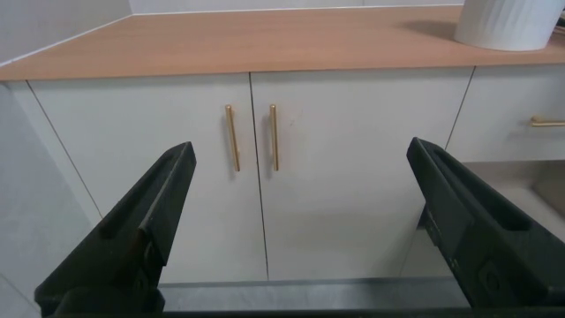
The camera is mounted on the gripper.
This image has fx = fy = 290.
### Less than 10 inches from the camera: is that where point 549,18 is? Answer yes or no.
No.

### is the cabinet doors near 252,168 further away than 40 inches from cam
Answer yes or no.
No.

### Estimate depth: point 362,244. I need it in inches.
30.4 inches.

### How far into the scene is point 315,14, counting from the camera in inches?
33.1 inches.

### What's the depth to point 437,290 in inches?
36.0 inches.

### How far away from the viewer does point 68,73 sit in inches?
19.1 inches.

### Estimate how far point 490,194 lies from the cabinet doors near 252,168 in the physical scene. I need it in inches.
21.2 inches.

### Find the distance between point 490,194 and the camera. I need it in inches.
3.4 inches.

